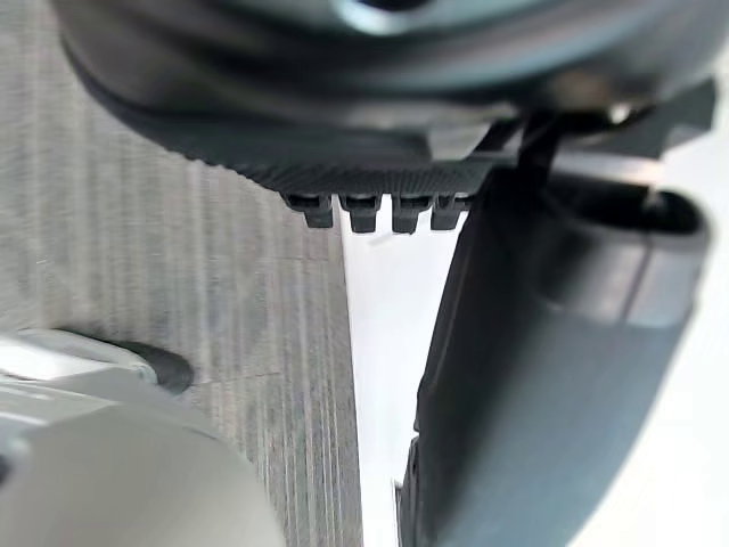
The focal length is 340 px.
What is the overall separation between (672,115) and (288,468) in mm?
707

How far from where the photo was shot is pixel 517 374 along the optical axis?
5.0cm

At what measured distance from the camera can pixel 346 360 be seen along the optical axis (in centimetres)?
70.9

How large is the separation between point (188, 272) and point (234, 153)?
0.58m

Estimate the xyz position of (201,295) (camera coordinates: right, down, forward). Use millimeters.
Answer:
(-303, 9, 567)

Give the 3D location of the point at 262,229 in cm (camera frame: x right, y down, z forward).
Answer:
(-22.6, -11.4, 63.9)

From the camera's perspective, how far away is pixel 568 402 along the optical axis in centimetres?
4.9

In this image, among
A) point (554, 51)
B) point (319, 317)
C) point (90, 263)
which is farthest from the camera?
point (319, 317)

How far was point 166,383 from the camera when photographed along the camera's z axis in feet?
1.68

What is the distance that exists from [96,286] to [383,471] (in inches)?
21.78

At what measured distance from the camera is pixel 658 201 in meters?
0.05

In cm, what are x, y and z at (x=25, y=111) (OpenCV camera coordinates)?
(-50.5, -25.2, 46.3)

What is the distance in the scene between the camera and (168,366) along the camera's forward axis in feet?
1.70

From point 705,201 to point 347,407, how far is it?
0.63 m

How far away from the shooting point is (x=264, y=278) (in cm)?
63.0

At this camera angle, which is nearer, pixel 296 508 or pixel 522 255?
pixel 522 255

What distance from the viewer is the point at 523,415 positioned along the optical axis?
0.05m

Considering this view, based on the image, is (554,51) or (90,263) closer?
(554,51)

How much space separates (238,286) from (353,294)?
0.22 meters

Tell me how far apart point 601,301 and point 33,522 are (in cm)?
16.2

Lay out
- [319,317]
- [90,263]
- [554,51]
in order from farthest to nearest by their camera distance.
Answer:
[319,317]
[90,263]
[554,51]

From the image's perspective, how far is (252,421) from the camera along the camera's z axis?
59.3 centimetres
